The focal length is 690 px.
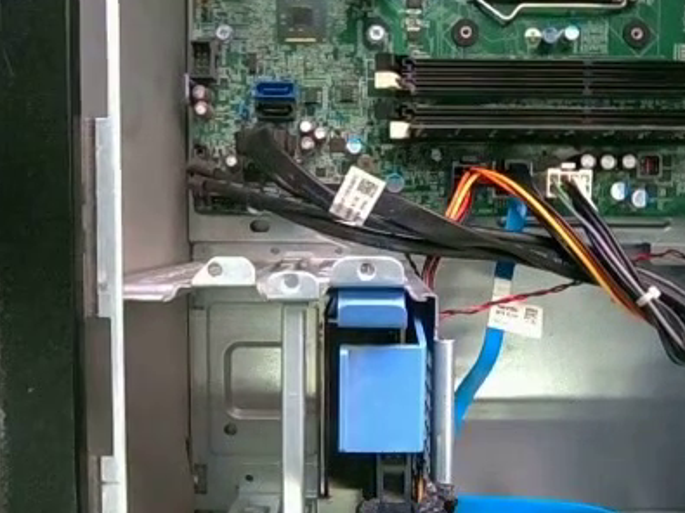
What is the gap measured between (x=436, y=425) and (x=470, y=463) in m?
0.164

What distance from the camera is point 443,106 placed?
11.40 inches

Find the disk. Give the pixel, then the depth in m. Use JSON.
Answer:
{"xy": [378, 376], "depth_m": 0.164}

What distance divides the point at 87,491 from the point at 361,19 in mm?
221

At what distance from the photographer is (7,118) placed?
0.477ft

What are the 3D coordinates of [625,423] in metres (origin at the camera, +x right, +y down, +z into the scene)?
(0.134, 0.079, 0.321)

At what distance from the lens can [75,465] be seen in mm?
150

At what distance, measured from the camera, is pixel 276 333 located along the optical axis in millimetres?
320

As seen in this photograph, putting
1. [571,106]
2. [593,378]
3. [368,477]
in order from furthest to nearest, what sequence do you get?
1. [593,378]
2. [571,106]
3. [368,477]

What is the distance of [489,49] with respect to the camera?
0.296 m

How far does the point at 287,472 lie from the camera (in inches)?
6.67

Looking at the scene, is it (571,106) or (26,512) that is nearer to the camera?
(26,512)

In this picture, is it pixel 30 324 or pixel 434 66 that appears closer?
pixel 30 324

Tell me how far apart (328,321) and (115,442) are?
56mm

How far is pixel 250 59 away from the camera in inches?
11.63

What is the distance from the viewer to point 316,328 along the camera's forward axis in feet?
0.560

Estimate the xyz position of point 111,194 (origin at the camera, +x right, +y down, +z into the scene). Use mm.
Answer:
(-51, -14, 153)

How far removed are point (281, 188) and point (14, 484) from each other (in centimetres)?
13.4
